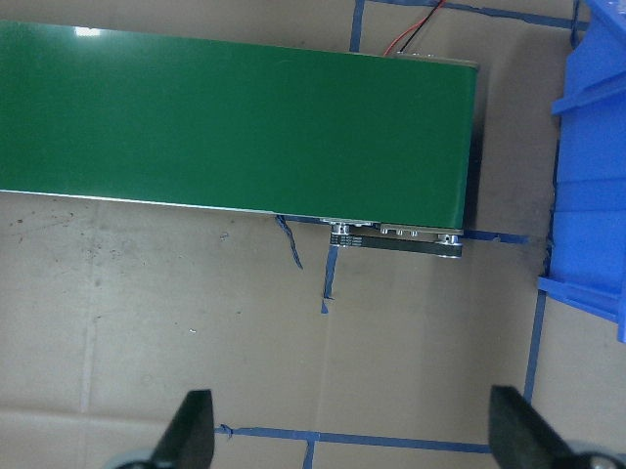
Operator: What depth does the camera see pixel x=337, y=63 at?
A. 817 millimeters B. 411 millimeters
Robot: B. 411 millimeters
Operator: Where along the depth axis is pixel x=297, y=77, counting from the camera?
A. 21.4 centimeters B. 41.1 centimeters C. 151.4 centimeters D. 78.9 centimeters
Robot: B. 41.1 centimeters
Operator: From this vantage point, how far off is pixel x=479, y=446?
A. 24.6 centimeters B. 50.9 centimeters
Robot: B. 50.9 centimeters
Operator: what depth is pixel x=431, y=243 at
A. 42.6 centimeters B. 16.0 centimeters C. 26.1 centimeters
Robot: A. 42.6 centimeters
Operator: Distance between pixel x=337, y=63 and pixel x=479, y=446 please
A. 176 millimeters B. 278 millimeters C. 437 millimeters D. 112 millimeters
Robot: C. 437 millimeters
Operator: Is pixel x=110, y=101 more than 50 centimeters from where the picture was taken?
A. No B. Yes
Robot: A. No
